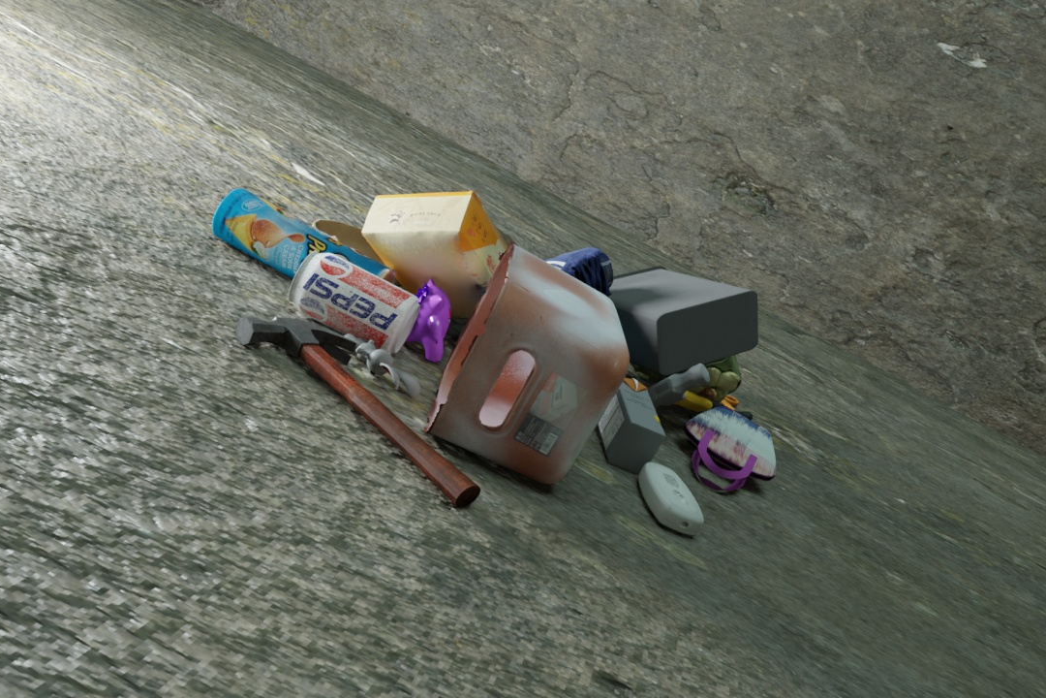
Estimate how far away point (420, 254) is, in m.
1.113
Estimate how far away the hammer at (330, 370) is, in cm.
86.5
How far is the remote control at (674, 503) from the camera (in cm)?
101.3
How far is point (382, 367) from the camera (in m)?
0.957
